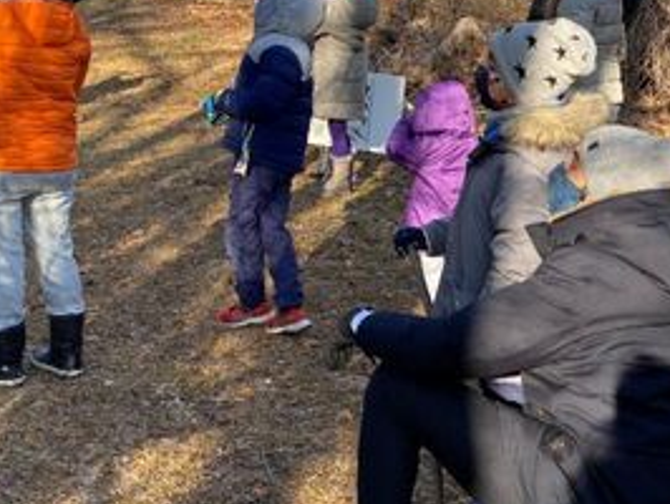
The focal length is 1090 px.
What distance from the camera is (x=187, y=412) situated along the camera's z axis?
476 centimetres

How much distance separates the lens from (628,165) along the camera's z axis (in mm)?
2543

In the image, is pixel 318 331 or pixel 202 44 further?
pixel 202 44

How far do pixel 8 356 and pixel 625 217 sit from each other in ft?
10.6

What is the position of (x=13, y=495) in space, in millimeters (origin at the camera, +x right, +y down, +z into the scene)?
(-1138, 866, 4083)

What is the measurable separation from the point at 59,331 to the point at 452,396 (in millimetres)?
2626

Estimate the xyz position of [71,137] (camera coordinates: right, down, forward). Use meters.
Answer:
(-1.12, -0.49, 4.79)

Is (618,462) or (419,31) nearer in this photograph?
(618,462)

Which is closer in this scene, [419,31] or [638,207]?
[638,207]

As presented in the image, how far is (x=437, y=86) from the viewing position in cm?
444

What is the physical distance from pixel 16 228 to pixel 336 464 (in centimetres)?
169

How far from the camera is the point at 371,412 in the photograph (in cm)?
297

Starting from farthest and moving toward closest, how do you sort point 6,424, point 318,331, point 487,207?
1. point 318,331
2. point 6,424
3. point 487,207

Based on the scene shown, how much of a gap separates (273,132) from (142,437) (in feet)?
4.94

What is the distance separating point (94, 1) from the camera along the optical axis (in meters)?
20.5

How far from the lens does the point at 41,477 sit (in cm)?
420

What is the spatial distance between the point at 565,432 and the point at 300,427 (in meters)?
2.08

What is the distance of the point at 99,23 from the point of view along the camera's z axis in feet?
58.5

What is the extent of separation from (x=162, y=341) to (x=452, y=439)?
2.93 m

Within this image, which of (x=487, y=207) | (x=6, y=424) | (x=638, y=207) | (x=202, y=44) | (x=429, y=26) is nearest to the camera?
(x=638, y=207)

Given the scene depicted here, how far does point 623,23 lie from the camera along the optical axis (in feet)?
19.1

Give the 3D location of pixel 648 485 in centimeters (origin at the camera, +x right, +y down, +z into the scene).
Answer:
(75, 56, 259)

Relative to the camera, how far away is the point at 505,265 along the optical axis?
3125 mm
